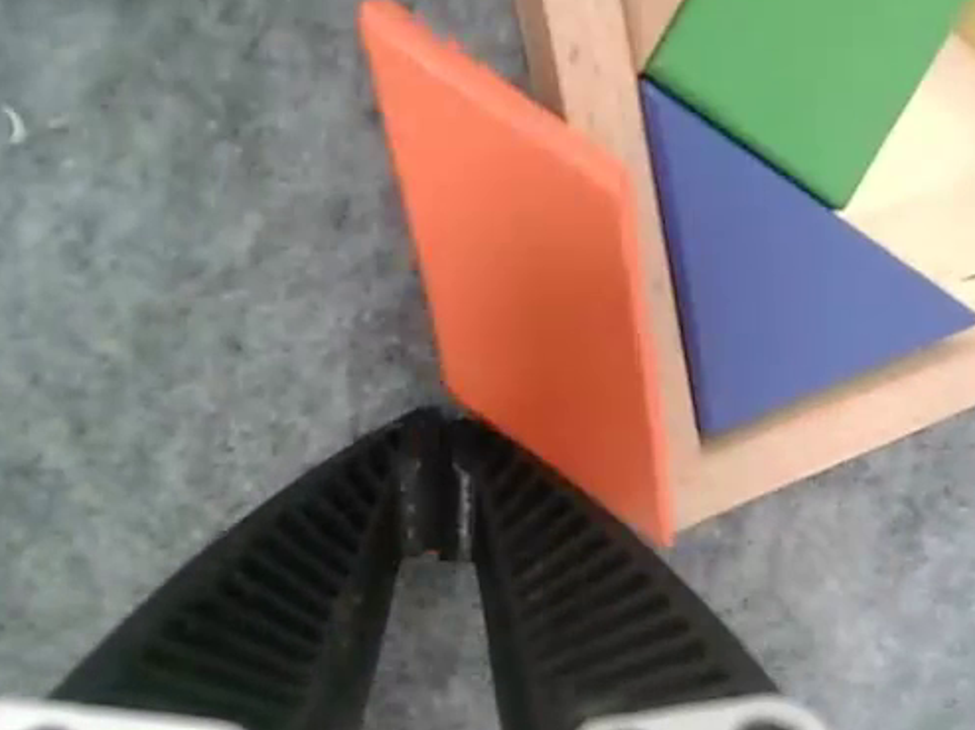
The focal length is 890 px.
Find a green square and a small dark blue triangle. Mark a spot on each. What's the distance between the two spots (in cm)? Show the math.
Green square: at (806, 34), depth ≈ 11.3 cm
Small dark blue triangle: at (792, 302), depth ≈ 12.4 cm
Difference in the image plane ≈ 3.4 cm
Depth difference = 12.4 - 11.3 = 1.1 cm
Total distance = sqrt(difference in the image plane^2 + depth difference^2) = sqrt(3.4^2 + 1.1^2) = 3.6 cm
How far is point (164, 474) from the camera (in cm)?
10.7
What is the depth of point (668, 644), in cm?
8.6
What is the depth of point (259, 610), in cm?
8.9
